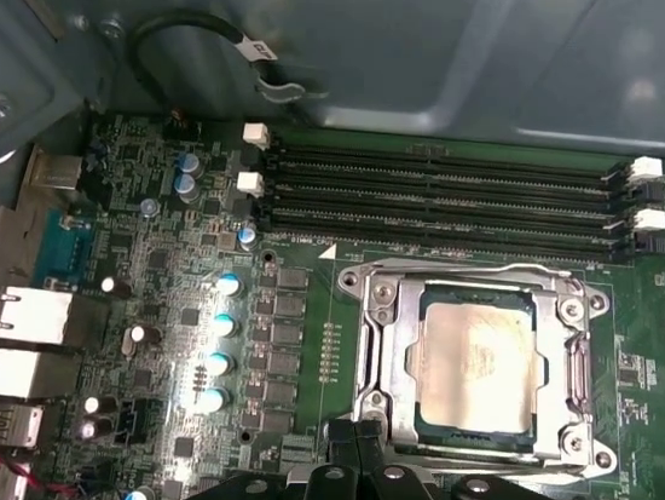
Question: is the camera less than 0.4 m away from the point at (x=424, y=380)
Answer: Yes.

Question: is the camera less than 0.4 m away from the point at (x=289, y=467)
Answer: Yes.

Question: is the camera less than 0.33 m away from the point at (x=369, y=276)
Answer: Yes.

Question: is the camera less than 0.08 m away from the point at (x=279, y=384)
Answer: No.

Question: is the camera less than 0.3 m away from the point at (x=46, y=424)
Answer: Yes.

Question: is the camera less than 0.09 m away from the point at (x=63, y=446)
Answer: No.

